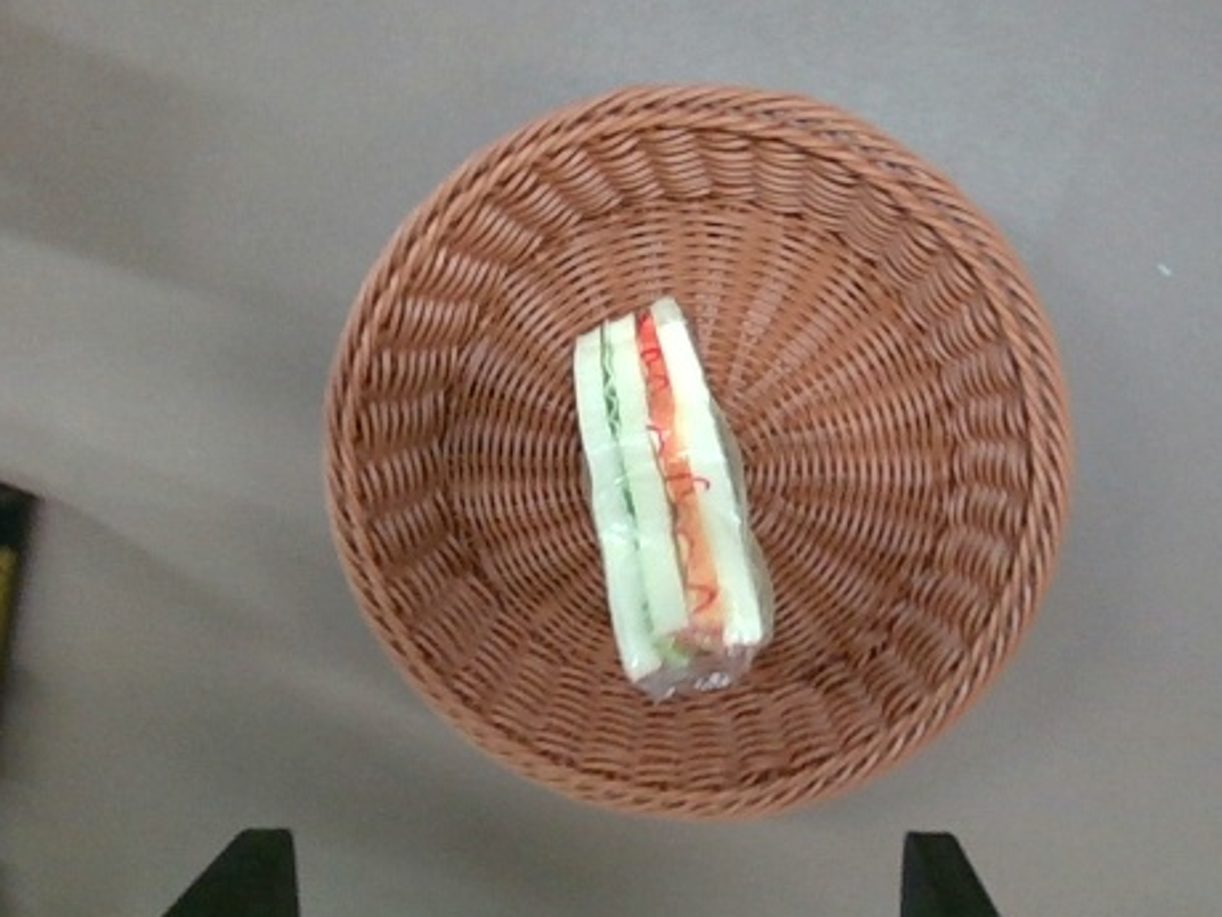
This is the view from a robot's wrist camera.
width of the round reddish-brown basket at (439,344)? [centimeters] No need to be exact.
29
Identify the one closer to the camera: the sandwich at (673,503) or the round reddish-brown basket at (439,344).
sandwich
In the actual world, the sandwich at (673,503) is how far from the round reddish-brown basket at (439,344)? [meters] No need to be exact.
0.14
